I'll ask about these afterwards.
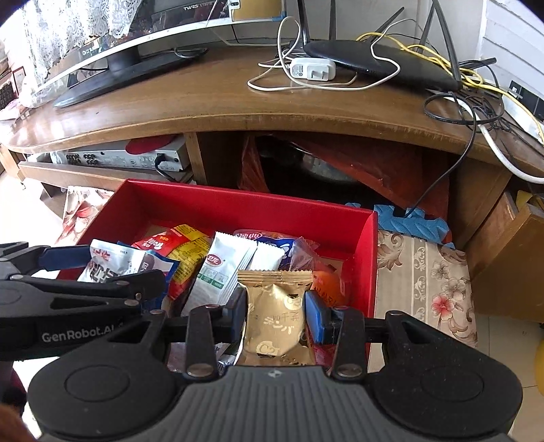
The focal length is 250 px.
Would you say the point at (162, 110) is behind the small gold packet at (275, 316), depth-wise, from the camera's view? yes
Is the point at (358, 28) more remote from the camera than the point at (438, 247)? yes
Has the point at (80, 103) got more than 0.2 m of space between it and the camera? yes
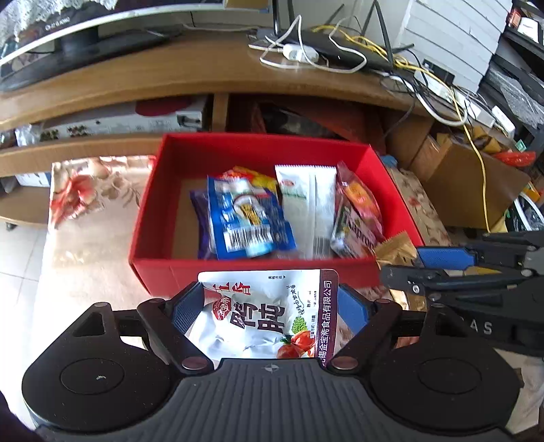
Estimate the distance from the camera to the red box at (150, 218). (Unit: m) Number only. 0.219
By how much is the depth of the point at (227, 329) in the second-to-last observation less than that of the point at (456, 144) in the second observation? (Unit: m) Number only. 0.266
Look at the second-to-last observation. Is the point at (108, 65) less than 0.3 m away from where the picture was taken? no
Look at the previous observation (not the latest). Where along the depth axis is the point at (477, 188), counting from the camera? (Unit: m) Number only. 0.291
